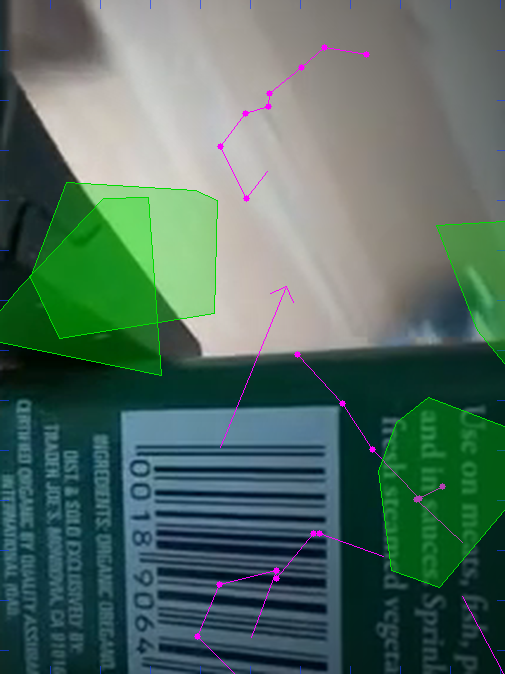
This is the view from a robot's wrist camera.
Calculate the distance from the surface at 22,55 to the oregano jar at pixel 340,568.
21.4 centimeters
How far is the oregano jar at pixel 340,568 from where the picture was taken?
6.6 centimeters
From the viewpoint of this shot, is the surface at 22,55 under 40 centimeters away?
Yep
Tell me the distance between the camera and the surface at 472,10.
27.7 centimeters
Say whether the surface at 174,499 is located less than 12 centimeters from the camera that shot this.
Yep
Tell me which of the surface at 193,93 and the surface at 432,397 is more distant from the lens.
The surface at 193,93
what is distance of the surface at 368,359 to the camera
6.9 centimeters
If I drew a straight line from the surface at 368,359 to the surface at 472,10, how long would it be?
24.6 centimeters
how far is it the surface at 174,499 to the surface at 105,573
1.1 centimeters
